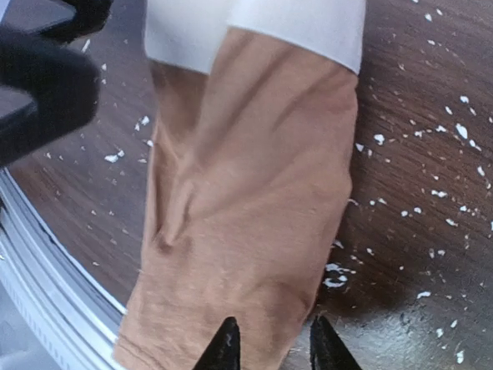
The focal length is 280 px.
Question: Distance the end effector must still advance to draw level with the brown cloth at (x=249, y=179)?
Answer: 1.2 inches

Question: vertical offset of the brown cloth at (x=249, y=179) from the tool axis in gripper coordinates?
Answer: 1.8 inches up

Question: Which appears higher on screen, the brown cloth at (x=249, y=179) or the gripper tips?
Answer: the brown cloth at (x=249, y=179)

